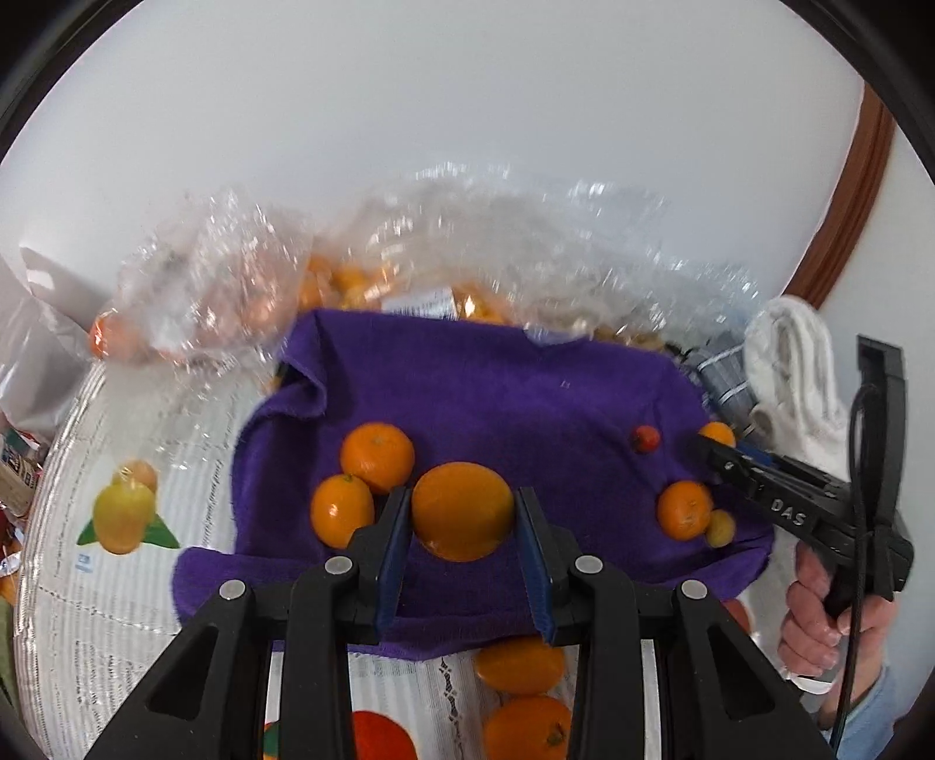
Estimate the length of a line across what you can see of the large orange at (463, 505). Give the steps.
Physical span: about 3.2 cm
Edge pixels: (463, 462), (463, 561)
Span in pixels = 561 - 462 = 99 px
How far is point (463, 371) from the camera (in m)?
0.269
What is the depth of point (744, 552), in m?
0.170
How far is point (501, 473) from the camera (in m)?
0.218
